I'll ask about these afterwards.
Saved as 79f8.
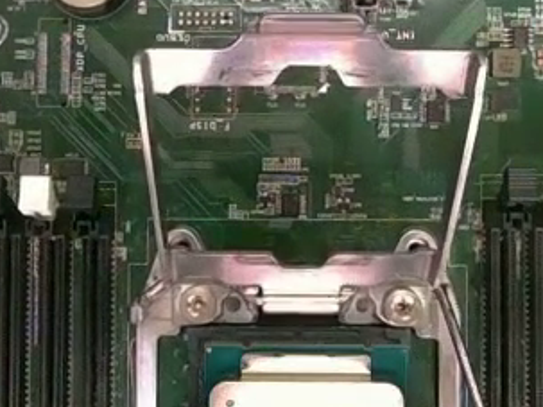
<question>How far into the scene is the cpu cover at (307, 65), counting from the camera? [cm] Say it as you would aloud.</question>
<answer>Sixteen centimetres.</answer>
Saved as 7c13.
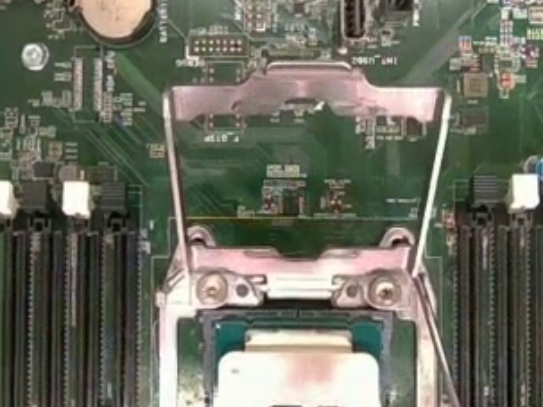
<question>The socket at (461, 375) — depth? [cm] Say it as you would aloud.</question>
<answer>Twenty centimetres.</answer>
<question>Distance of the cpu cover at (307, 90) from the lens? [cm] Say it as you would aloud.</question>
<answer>Twenty centimetres.</answer>
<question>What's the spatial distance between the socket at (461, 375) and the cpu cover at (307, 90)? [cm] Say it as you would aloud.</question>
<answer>Nine centimetres.</answer>
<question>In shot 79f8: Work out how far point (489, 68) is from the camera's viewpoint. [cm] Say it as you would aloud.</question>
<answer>Seventeen centimetres.</answer>
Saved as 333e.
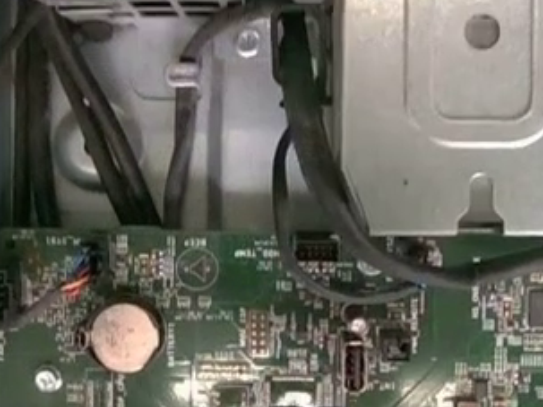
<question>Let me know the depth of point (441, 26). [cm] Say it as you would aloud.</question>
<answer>Twelve centimetres.</answer>
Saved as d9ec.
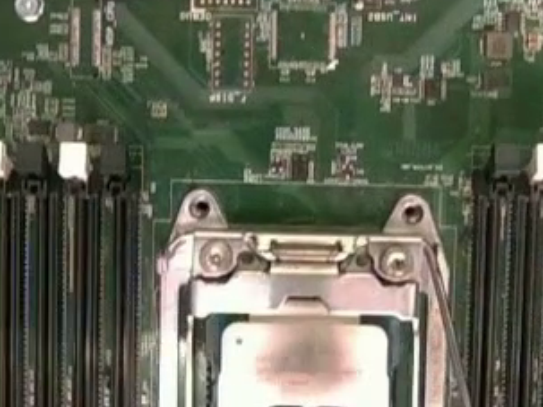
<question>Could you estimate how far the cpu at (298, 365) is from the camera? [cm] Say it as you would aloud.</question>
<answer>Eighteen centimetres.</answer>
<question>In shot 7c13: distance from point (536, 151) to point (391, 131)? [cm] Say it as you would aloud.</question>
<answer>Four centimetres.</answer>
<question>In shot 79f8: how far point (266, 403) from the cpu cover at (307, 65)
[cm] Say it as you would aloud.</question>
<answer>Eight centimetres.</answer>
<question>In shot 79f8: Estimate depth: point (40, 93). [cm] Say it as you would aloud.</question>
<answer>Seventeen centimetres.</answer>
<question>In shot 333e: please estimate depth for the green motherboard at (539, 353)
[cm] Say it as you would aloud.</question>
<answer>Twenty-one centimetres.</answer>
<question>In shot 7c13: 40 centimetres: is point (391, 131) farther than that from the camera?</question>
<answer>No.</answer>
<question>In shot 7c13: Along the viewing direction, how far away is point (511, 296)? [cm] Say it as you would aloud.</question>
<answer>Twenty centimetres.</answer>
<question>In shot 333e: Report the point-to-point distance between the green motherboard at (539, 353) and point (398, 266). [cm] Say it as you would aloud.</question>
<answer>Eight centimetres.</answer>
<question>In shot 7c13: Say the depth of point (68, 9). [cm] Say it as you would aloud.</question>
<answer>Nineteen centimetres.</answer>
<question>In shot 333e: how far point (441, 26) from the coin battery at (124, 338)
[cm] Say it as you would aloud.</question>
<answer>Thirteen centimetres.</answer>
